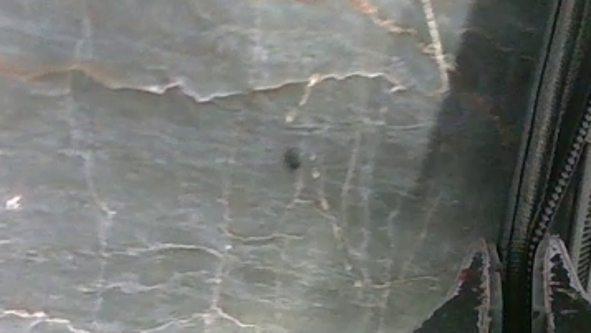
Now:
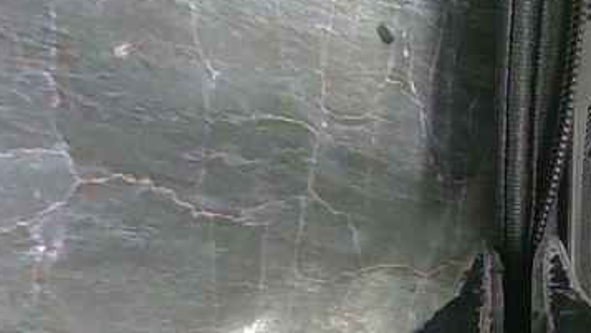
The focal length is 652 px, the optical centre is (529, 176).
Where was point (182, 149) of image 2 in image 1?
[78, 283]
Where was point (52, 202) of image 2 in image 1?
out of view
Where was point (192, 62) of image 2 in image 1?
[87, 205]
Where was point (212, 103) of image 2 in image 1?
[109, 239]
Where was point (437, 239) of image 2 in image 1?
out of view
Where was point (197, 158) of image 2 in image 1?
[94, 289]
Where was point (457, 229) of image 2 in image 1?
[380, 330]
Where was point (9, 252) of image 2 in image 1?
out of view
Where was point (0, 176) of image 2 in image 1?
out of view
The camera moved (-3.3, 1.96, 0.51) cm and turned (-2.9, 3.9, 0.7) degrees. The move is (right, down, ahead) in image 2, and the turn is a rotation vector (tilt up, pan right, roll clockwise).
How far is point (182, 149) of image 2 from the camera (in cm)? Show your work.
Match in image 1: (78, 283)
Lens distortion: too large to triangulate
Depth: about 10.9 cm
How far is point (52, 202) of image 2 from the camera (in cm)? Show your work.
Match in image 1: out of view, so can't triangulate
Depth: about 9.6 cm
